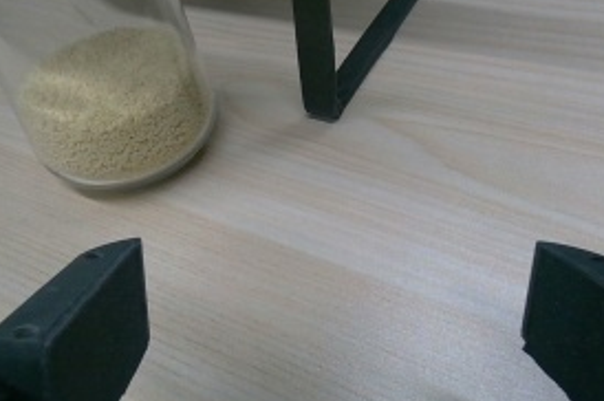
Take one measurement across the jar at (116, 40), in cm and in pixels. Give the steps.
Actual span ≈ 4.4 cm
Opposite edges: (9, 94), (181, 8)
Span in the image = √((181 - 9)² + (94 - 8)²) = 192 px
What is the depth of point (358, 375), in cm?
8.9
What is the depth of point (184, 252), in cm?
11.3
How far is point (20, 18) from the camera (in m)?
0.093
